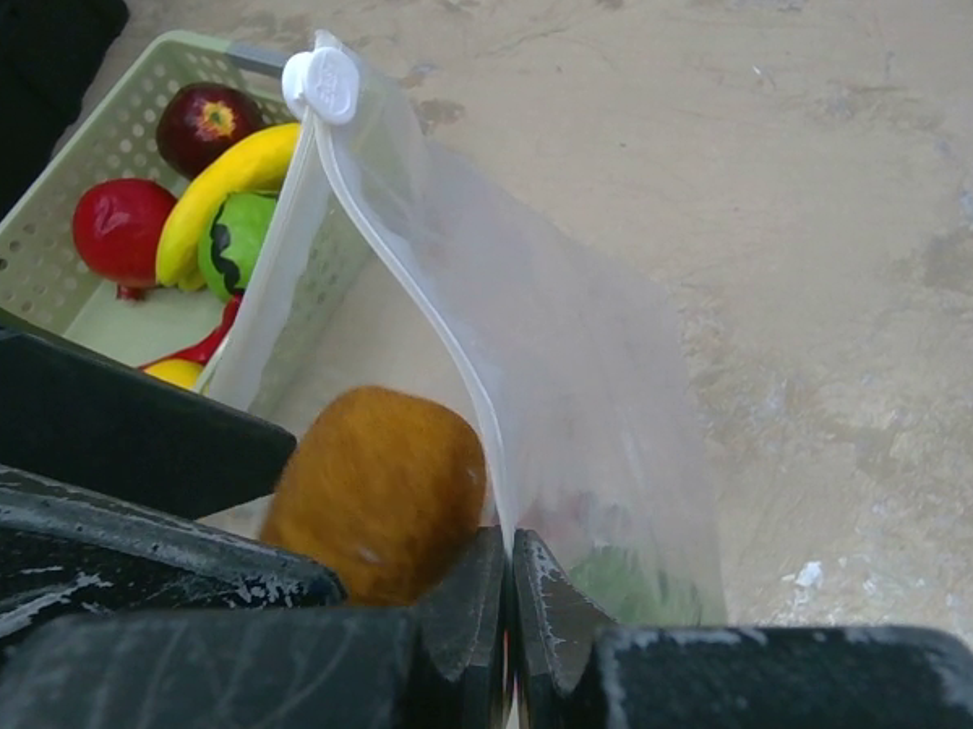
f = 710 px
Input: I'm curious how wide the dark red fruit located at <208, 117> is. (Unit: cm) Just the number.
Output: 7.5
